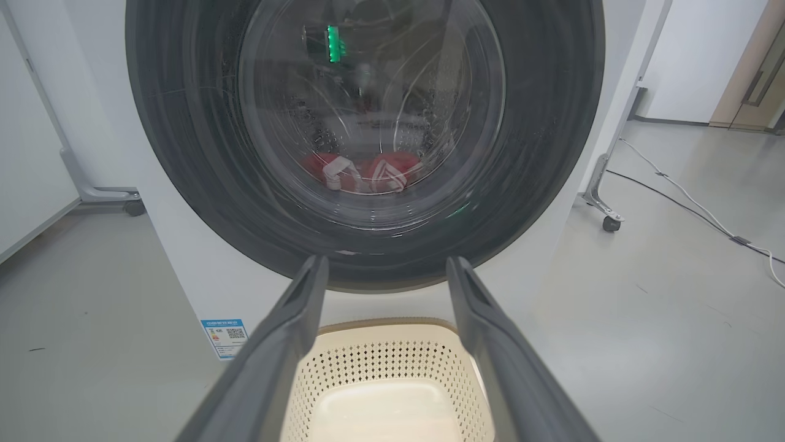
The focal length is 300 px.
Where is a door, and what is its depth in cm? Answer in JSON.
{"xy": [184, 154], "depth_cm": 29.8}
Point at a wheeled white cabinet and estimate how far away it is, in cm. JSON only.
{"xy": [132, 205], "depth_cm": 96.8}
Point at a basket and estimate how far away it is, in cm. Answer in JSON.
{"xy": [386, 322], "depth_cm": 49.4}
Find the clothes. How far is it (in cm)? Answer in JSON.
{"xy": [368, 172], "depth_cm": 47.1}
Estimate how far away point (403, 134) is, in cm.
43.6
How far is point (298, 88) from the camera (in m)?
0.362
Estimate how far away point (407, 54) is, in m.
0.355
